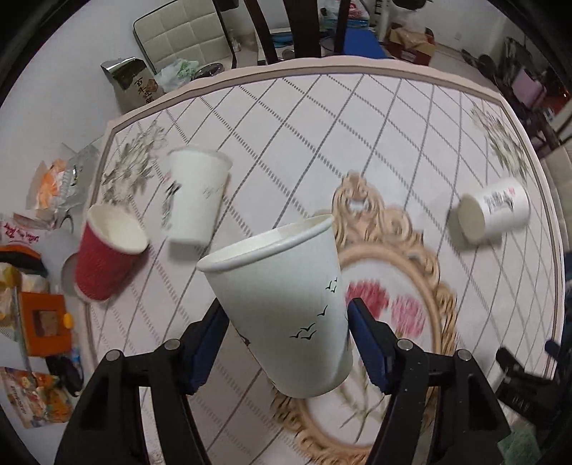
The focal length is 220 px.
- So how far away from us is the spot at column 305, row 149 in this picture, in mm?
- 239 mm
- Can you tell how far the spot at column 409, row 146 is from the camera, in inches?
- 9 in
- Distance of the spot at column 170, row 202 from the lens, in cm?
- 18 cm
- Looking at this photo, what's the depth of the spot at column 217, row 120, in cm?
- 26 cm
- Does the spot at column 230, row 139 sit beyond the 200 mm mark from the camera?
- yep
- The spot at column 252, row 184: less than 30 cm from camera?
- yep
